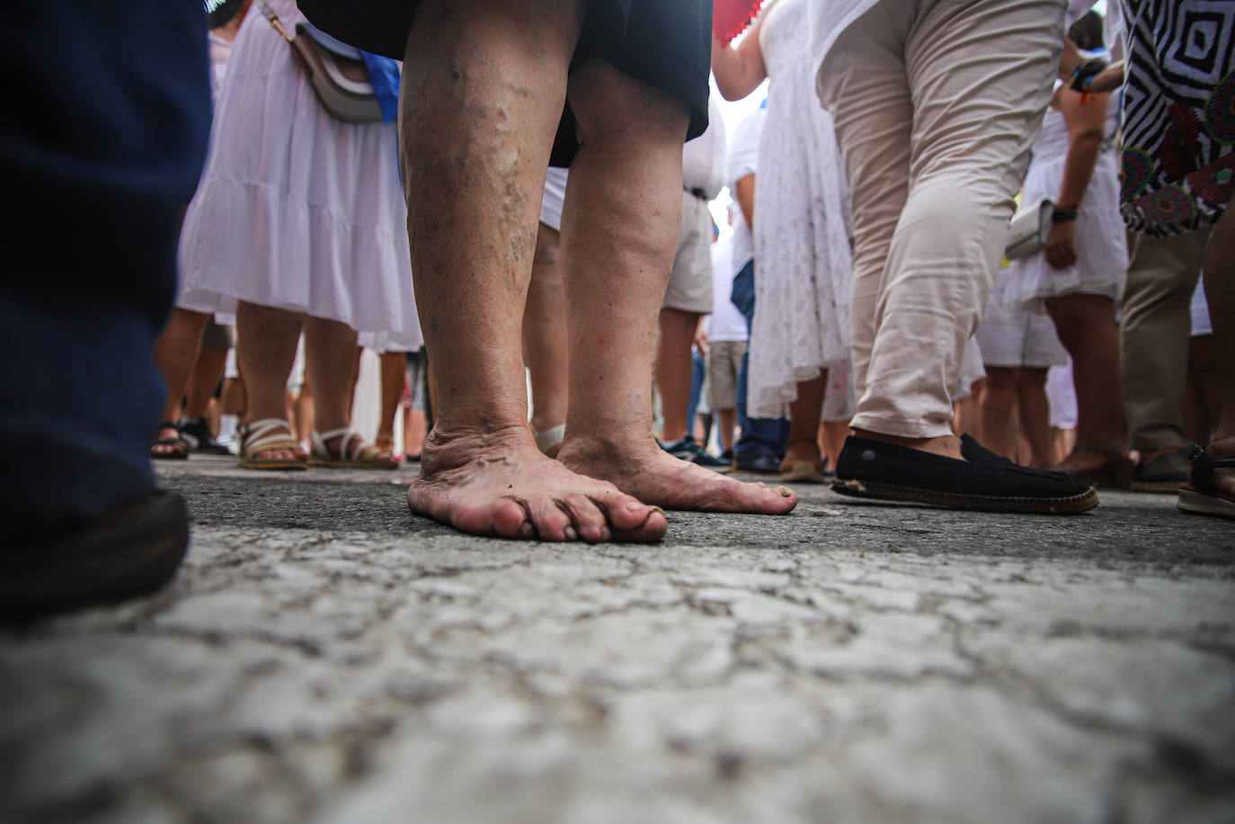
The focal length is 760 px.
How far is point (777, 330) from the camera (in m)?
1.358
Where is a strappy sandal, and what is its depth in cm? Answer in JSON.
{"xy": [349, 452], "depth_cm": 137.4}
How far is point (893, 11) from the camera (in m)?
0.772
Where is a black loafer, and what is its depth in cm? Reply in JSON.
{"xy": [956, 479], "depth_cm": 67.6}
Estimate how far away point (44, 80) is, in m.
0.284
